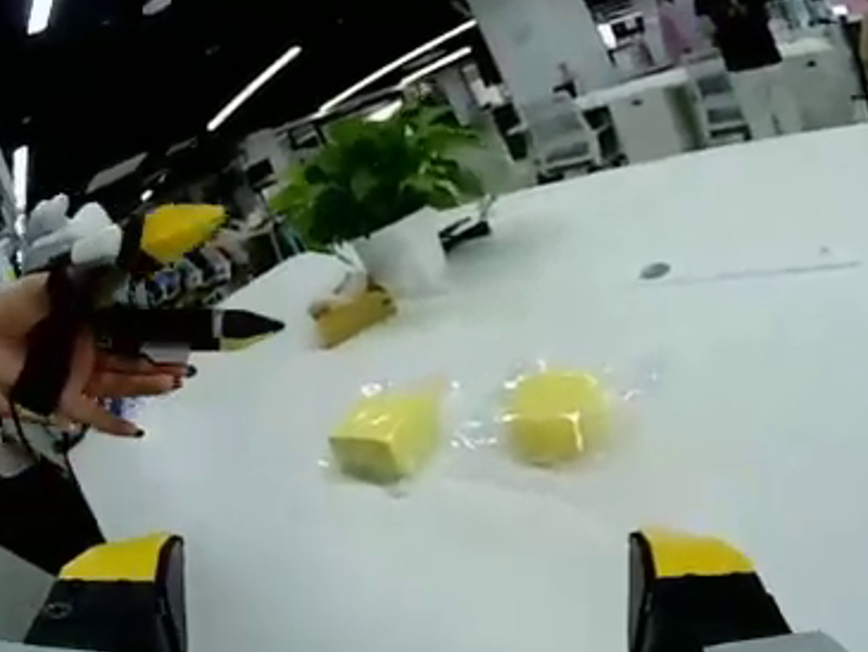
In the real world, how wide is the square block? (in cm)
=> Just about 10 centimetres.
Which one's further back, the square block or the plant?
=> It would be the plant.
